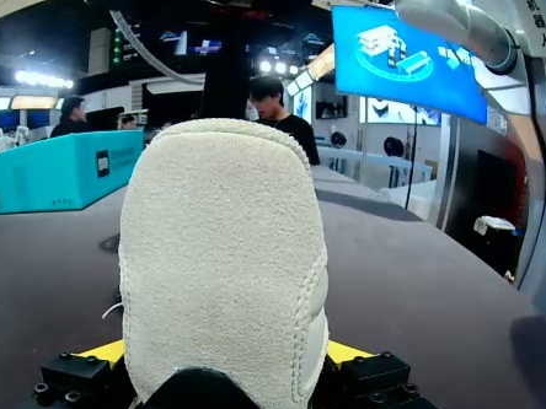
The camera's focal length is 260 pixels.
Relative to the camera, pixel (83, 53) sits at a depth of 4.152 m.
The vector from pixel (133, 312) to pixel (80, 89) has a length of 6.647 m.
Checking pixel (229, 318) against pixel (112, 324), the one with less depth is pixel (229, 318).
